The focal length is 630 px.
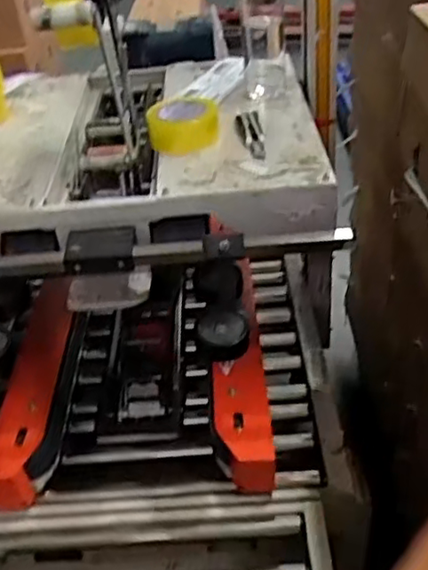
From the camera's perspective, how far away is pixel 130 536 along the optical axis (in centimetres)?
101.4

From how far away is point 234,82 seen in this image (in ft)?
3.665

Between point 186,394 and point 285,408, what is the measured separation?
7.14 inches

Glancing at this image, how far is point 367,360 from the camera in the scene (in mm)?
1614

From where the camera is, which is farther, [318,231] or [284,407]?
[284,407]

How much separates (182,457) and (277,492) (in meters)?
0.177

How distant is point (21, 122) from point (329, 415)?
735mm

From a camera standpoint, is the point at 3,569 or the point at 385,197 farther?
the point at 385,197

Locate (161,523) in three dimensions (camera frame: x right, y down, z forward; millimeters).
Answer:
(-83, 372, 1018)

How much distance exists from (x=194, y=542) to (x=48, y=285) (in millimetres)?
461

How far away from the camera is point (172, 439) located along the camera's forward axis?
1.128 metres

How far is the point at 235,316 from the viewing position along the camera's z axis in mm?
870

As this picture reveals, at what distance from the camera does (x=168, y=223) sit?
0.903 m

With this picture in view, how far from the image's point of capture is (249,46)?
1080 mm

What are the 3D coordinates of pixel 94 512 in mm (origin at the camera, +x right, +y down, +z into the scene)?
(-191, 364, 1037)

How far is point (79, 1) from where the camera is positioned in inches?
29.86

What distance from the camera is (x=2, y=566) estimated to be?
39.25 inches

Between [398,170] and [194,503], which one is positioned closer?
[194,503]

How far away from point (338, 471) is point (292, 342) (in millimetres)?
311

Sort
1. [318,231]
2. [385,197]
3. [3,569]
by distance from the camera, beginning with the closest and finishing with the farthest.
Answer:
1. [318,231]
2. [3,569]
3. [385,197]

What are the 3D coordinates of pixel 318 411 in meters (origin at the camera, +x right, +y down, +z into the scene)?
(0.186, 0.225, 1.155)

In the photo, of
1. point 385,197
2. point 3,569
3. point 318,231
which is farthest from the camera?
point 385,197

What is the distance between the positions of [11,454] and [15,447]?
0.51 inches
